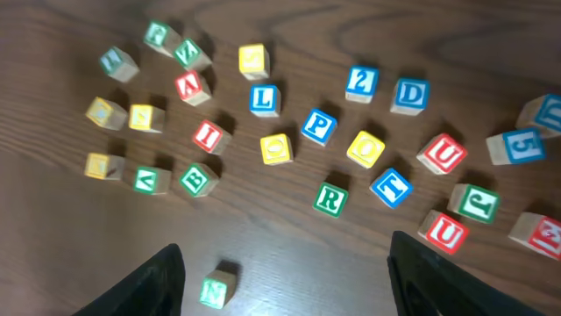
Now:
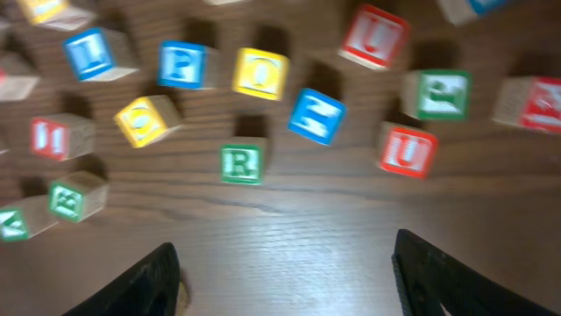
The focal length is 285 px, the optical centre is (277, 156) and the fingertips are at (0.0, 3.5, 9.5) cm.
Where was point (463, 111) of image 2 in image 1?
[491, 219]
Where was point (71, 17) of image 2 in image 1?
[257, 74]
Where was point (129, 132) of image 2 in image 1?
[265, 152]
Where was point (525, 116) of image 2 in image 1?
[533, 239]
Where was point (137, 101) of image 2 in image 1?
[278, 135]
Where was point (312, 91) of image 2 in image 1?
[394, 171]
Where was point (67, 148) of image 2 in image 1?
[214, 146]
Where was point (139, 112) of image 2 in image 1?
[276, 143]
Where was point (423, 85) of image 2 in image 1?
[468, 193]
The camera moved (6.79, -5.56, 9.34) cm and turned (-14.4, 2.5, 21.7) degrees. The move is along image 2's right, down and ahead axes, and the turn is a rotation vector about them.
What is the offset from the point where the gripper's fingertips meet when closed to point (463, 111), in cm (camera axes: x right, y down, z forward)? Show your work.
Same point in image 1: (491, 219)
Lens distortion: small
With the camera's turn undone = (491, 219) rotated by (14.4, -2.5, -21.7) degrees = (469, 68)
Shift in y = 68 - 111 = -43 px
Pixels from centre = 68 - 156 = -88 px
Depth = (focal length · move down - pixels from centre · move ahead) / shift = (285 · (-5.56) - (-88) · 9.34) / (-43) = (-1584.6 - (-821.92)) / (-43) = -762.68 / (-43) = 17.7 cm
Right of the camera = (x - centre x) · depth / focal length = (463 - 277) · 17.7 / 285 = 11.6 cm
Down from the camera = (y - centre y) · depth / focal length = (111 - 156) · 17.7 / 285 = -2.8 cm
From the fingertips = (right, down, depth) - fingertips = (11.6, -2.8, 17.7) - (0.0, 3.5, 9.5) = (11.6, -6.3, 8.2) cm
Between the fingers? no
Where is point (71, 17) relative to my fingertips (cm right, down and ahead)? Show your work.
Same point in image 1: (257, 74)
Lens distortion: small
With the camera's turn undone = (257, 74) rotated by (14.4, -2.5, -21.7) degrees = (195, 7)
Shift in x = 195 - 71 = 124 px
Pixels from centre = 195 - 277 = -82 px
Depth = (focal length · move right - pixels from centre · move ahead) / shift = (285 · 6.79 - (-82) · 9.34) / 124 = (1935.15 - (-765.88)) / 124 = 2701.03 / 124 = 21.8 cm
Right of the camera ≈ -15.9 cm
Down from the camera ≈ -10.8 cm
From the fingertips = (right, down, depth) - fingertips = (-15.9, -10.8, 21.8) - (0.0, 3.5, 9.5) = (-15.9, -14.3, 12.3) cm
Between the fingers? no
